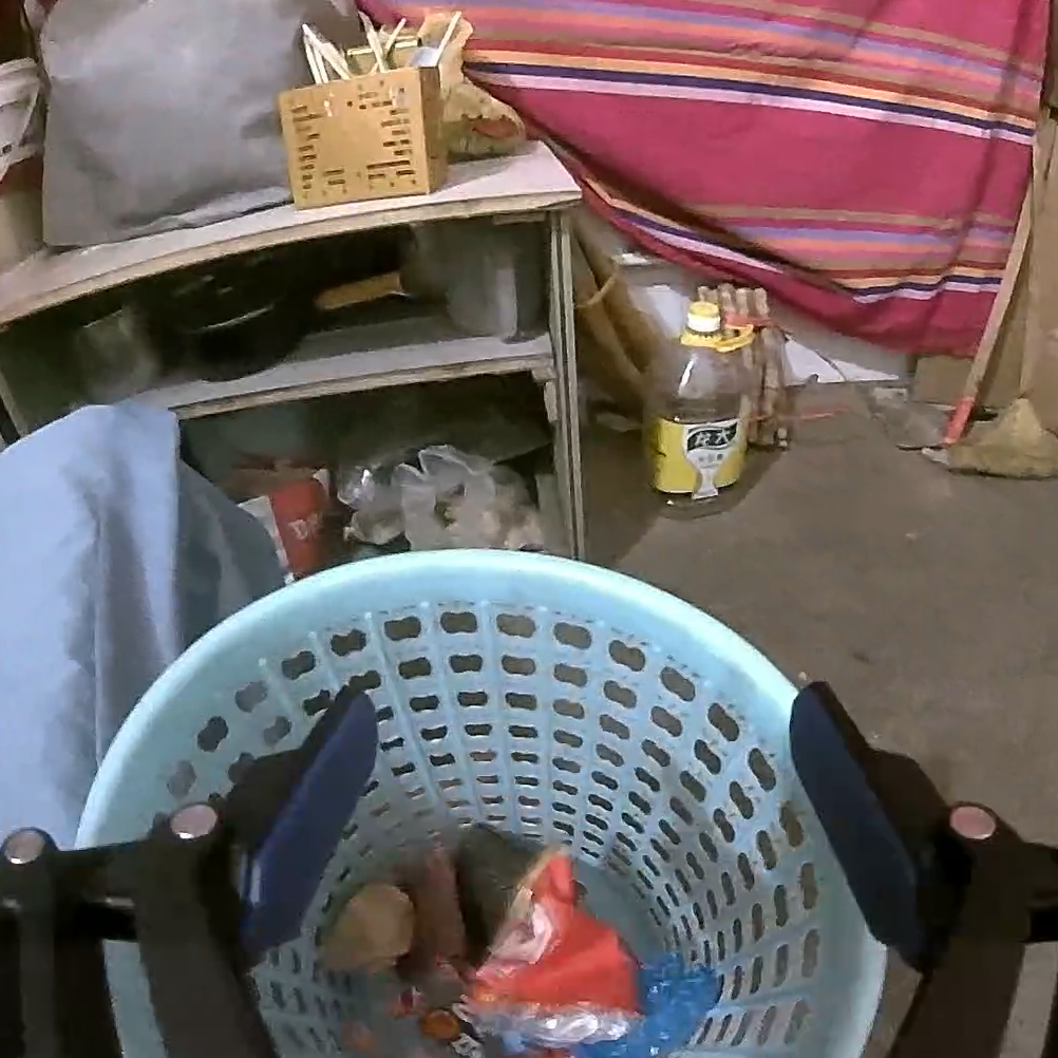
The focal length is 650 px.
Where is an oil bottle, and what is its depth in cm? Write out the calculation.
Pixel: (697, 399)
Edge pixels: (649, 405), (748, 411)
Size in the image = √((748 - 649)² + (411 - 405)²) = 99 px
Physical size ≈ 15.3 cm
Distance = focal length · physical size / size in the image = 650 · 15.3 / 99 = 100.5 cm
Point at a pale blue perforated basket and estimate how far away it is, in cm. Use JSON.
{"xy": [551, 699], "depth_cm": 28.0}
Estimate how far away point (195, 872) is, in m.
0.060
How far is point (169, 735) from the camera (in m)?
0.189
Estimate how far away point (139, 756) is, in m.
0.174
